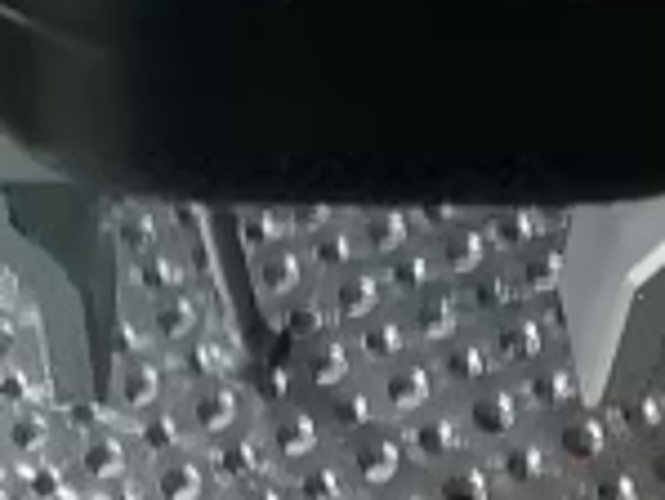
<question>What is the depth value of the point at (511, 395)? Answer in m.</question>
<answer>0.308 meters</answer>
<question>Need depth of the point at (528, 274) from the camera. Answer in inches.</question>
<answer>12.8 inches</answer>
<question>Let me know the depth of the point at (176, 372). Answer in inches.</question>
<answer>12.6 inches</answer>
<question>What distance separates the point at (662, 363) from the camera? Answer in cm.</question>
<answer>30.9 centimeters</answer>
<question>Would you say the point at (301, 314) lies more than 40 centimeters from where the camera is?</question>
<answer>no</answer>
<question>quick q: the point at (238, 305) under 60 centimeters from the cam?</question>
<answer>yes</answer>
